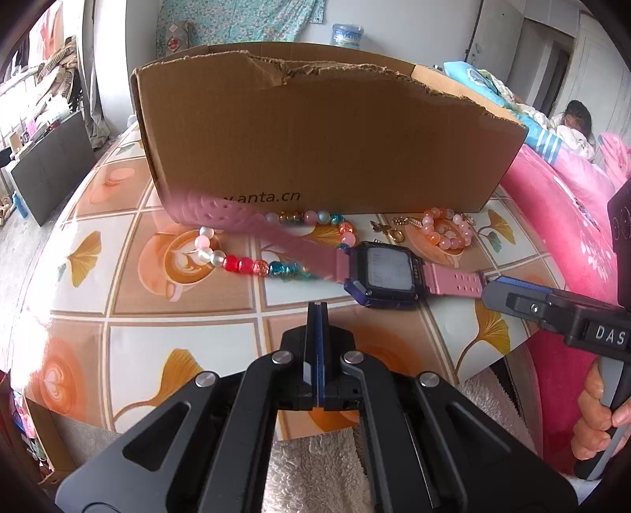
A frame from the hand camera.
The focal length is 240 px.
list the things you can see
A cardboard box, a watch, bead bracelets, a patterned table, a black gripper, a hand and a bed with bedding.

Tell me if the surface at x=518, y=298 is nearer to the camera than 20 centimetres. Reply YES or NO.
YES

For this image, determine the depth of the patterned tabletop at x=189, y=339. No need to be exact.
Approximately 11 centimetres

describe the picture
A gripper reaches over a table with a watch and bead bracelets in front of a cardboard box, with a bed and a person lying down in the background.

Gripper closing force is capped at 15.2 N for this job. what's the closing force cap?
15.2 N

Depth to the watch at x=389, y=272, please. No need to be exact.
Approximately 14 centimetres

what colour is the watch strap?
Pink

